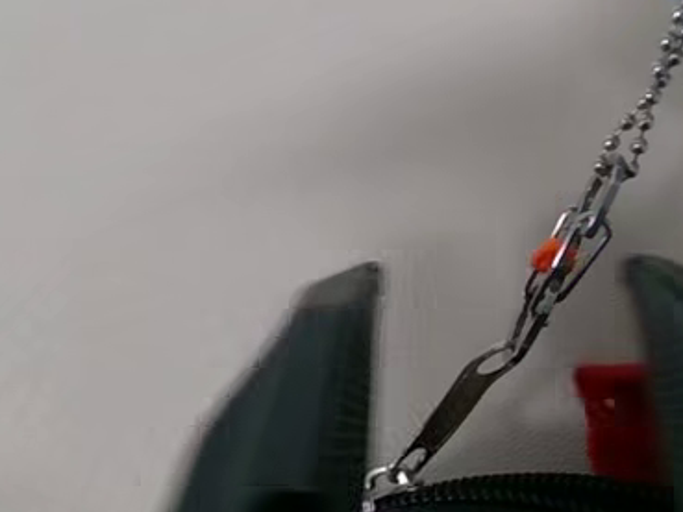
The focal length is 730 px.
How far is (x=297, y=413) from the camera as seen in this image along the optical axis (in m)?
0.07

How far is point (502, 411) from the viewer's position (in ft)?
0.38

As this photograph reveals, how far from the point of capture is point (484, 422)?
0.379ft

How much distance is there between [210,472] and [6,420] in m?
0.15

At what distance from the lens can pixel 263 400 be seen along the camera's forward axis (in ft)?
0.24

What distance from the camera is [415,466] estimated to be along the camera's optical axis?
0.12 metres

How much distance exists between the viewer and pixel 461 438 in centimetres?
11.7

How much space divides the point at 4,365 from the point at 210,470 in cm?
16.1

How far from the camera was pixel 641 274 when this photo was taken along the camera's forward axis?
0.09 m

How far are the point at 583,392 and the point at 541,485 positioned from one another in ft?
0.05

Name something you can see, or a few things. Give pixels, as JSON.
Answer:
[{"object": "bead chain", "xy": [652, 97]}]

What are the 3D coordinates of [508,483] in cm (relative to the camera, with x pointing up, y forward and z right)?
(-3.1, 9.8, 2.3)

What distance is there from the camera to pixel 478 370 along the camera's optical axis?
0.12 meters

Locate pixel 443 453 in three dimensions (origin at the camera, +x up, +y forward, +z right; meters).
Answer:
(-0.032, 0.117, 0.017)
